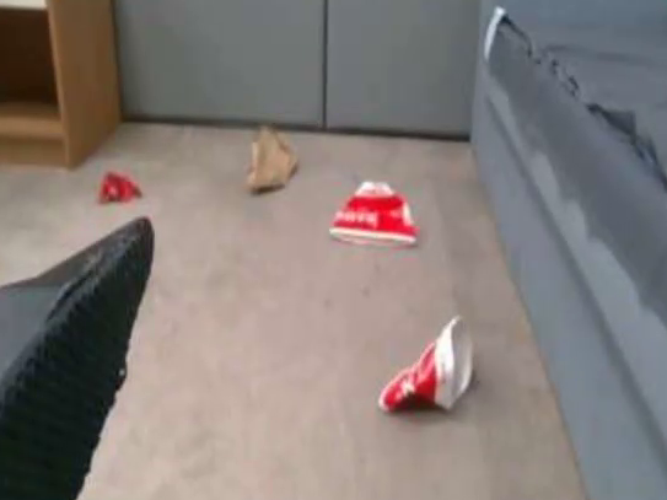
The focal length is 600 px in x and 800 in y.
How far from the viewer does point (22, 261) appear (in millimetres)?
1119

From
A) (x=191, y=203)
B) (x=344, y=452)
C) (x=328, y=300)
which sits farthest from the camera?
(x=191, y=203)

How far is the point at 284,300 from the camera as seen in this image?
1.007 meters

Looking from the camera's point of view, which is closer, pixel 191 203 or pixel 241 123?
pixel 191 203

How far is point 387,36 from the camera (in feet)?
5.402

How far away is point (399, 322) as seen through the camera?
95.9 cm

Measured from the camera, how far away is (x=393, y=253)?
114.3 centimetres

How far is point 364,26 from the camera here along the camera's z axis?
5.381 ft

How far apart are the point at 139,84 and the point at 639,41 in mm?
1287

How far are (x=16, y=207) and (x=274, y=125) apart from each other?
70.0 cm

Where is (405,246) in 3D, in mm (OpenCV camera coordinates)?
(143, -10, 1174)

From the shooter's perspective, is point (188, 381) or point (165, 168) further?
point (165, 168)

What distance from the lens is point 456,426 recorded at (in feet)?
2.528

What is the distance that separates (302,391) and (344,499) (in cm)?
17.1

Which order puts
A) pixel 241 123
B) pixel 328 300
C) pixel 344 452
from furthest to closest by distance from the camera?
pixel 241 123 > pixel 328 300 > pixel 344 452

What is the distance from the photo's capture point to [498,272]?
3.618 feet

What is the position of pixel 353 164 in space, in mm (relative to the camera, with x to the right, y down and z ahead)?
(52, -169, 1522)

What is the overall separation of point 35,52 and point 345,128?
87.3 centimetres

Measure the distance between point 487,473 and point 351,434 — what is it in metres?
0.166

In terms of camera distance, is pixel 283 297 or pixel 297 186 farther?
pixel 297 186

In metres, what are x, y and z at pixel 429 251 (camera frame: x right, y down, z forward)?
(0.186, -0.003, 1.159)

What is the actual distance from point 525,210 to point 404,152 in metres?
0.649

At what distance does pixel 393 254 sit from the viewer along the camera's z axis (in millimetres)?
1143
